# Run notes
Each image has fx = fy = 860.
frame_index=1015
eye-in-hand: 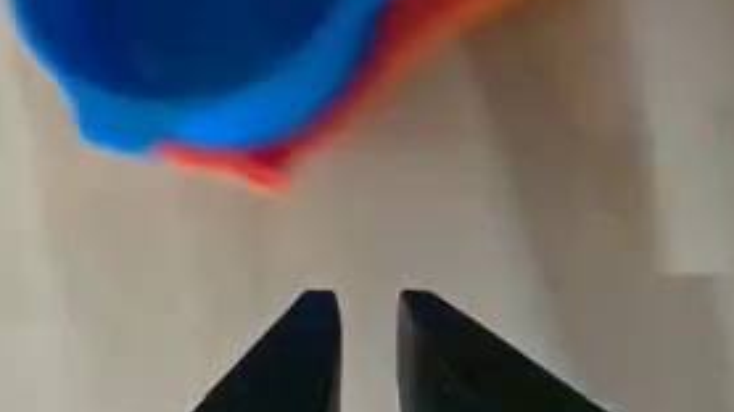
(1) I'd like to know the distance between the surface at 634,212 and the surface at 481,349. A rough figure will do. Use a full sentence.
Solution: The real-world distance between the surface at 634,212 and the surface at 481,349 is approximately 0.16 m.
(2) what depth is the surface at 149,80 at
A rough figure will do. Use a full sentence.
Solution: The image puts the surface at 149,80 at a depth of 0.18 m.
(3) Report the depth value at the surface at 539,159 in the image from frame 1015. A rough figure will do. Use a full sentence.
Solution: The surface at 539,159 in the image from frame 1015 lies at roughly 0.24 m from the camera.
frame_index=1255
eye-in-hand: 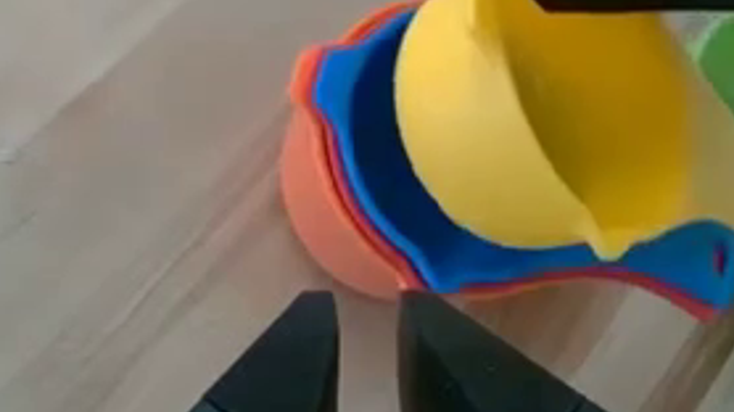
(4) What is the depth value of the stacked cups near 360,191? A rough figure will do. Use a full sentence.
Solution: Looking through the camera, the stacked cups near 360,191 are about 0.22 m away.
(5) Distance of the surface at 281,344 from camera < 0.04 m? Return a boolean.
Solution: false
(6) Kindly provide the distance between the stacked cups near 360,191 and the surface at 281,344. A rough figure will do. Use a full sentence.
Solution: The segment joining the stacked cups near 360,191 and the surface at 281,344 has a length of 0.13 m.
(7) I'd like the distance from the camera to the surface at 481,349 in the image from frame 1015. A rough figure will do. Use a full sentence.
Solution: The surface at 481,349 in the image from frame 1015 appears at a camera distance of 0.09 m.
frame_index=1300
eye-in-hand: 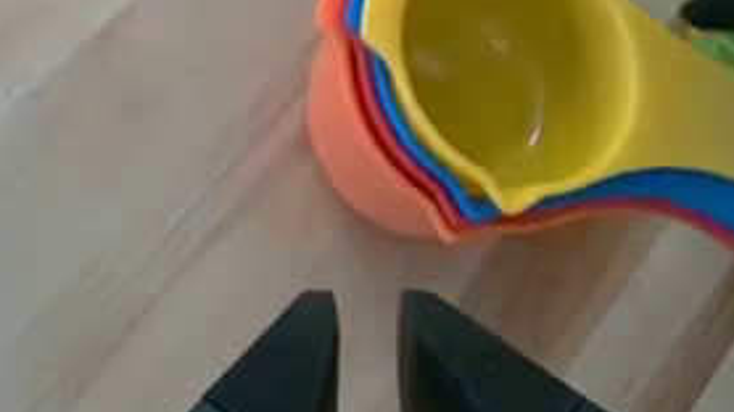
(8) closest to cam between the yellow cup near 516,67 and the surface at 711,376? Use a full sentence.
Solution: Between the yellow cup near 516,67 and the surface at 711,376, the lens is nearest to the yellow cup near 516,67.
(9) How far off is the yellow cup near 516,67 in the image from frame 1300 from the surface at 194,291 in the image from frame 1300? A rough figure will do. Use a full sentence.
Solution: The real-world distance between the surface at 194,291 in the image from frame 1300 and the yellow cup near 516,67 in the image from frame 1300 is approximately 0.12 m.
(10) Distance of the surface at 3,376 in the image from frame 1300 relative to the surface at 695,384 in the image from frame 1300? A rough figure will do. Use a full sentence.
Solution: The surface at 3,376 in the image from frame 1300 lies at a distance from the surface at 695,384 in the image from frame 1300 of about 0.22 m.
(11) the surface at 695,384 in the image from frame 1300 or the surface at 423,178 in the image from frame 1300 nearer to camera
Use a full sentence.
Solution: Of the two, the surface at 695,384 in the image from frame 1300 and the surface at 423,178 in the image from frame 1300, the one nearest the camera is the surface at 423,178 in the image from frame 1300.
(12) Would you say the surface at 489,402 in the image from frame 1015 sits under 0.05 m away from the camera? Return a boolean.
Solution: false
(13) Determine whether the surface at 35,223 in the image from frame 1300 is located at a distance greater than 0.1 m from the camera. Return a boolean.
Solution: true
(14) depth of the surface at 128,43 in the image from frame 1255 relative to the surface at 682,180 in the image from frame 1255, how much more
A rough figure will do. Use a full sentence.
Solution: From the viewpoint, the surface at 128,43 in the image from frame 1255 is farther than the surface at 682,180 in the image from frame 1255 by approximately 0.05 m.
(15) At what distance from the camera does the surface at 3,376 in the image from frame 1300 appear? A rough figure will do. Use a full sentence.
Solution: The camera sees the surface at 3,376 in the image from frame 1300 at a depth of 0.22 m.
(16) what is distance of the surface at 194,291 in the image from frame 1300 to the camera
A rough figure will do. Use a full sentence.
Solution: The surface at 194,291 in the image from frame 1300 lies at roughly 0.25 m from the camera.
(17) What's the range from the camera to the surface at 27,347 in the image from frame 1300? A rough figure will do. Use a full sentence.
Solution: Relative to the camera, the surface at 27,347 in the image from frame 1300 sits at a depth of 0.23 m.
